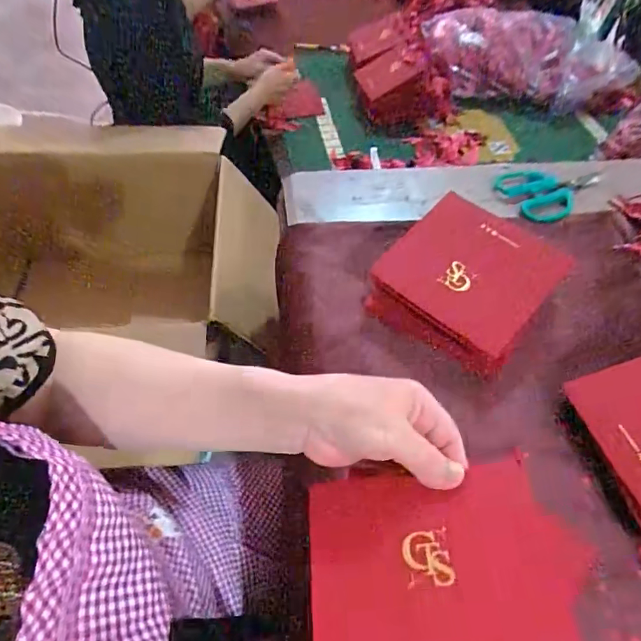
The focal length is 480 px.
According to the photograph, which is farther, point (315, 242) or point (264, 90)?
point (264, 90)

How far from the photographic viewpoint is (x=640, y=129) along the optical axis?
3.150 feet

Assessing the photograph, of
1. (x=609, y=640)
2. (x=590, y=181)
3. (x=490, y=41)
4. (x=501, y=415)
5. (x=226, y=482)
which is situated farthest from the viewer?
(x=490, y=41)

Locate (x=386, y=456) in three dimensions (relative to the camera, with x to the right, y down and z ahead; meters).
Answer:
(0.040, 0.083, 0.293)

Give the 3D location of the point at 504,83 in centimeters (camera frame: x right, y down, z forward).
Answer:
(42.5, -54.8, 113.4)

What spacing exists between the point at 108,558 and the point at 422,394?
20.9 cm

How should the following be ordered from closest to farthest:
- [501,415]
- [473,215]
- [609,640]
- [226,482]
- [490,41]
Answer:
[609,640] < [501,415] < [473,215] < [226,482] < [490,41]

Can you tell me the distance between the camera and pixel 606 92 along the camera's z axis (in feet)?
4.025

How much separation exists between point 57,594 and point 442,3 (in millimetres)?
1551

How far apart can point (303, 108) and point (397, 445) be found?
111.9 centimetres

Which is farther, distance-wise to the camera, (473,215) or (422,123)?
(422,123)

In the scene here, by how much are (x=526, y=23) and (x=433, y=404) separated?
115.6 centimetres

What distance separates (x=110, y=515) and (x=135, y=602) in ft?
0.177

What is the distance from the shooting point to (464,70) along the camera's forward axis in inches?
45.43

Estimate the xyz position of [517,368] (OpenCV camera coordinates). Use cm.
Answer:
(17.5, 4.3, 43.3)

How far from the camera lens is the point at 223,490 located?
0.540 metres

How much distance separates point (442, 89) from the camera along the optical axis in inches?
45.20

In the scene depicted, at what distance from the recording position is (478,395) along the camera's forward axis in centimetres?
44.1

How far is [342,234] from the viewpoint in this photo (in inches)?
21.29

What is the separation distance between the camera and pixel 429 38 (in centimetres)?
117.2

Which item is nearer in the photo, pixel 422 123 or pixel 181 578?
pixel 181 578

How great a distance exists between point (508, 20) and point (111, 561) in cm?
131.1

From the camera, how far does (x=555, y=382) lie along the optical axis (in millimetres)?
426
